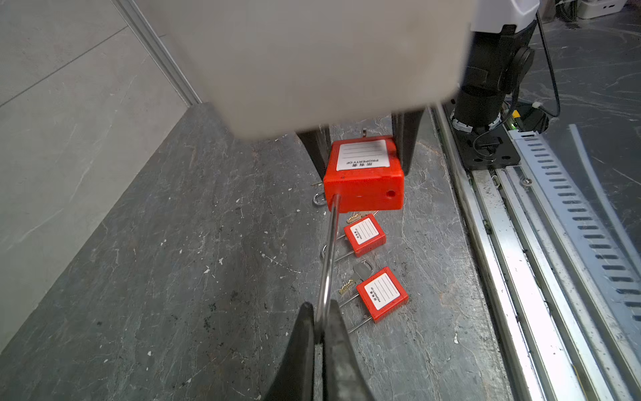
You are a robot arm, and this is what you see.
the red padlock seen at (364,174) up/down from approach axis (gripper frame) - 1.7in up.
the silver key seen at (364,269) approach depth from the gripper tips - 6.1in.
left or right from the jaws to the red padlock seen at (364,174) - Right.
jaw tips to the red padlock seen at (364,174) forward along the approach axis - 1.6in.
the silver key seen at (364,269) lateral displacement from the fingertips - 2.4in right.
